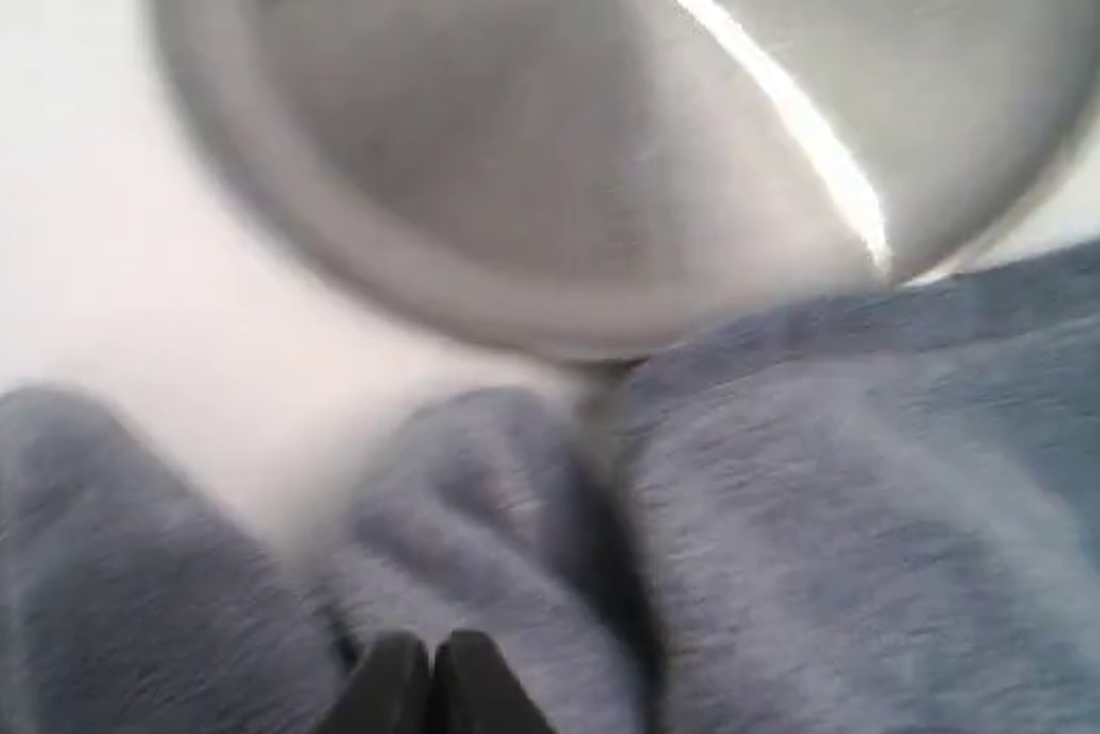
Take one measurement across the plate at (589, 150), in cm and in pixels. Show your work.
Actual size: about 20.6 cm
Edge pixels: (224, 182), (1047, 182)
Size in the image = 1047 - 224 = 823 px
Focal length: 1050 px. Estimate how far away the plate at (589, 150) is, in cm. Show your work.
Distance from the camera = focal length * actual size / size in the image = 1050 * 20.6 / 823 = 26.3 cm
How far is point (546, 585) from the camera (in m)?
0.223
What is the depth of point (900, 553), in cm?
19.0
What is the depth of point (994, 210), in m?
0.251
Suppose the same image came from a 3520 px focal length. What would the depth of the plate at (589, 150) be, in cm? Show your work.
Distance from the camera = focal length * actual size / size in the image = 3520 * 20.6 / 823 = 88.1 cm
